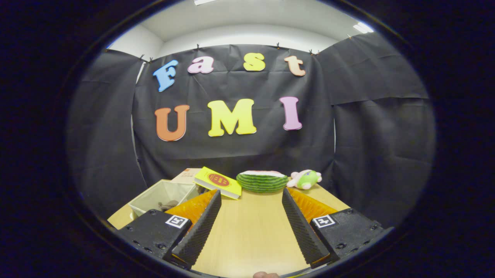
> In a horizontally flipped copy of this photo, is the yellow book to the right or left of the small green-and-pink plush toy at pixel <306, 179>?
Right
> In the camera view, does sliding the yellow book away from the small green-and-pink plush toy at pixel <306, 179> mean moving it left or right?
Left
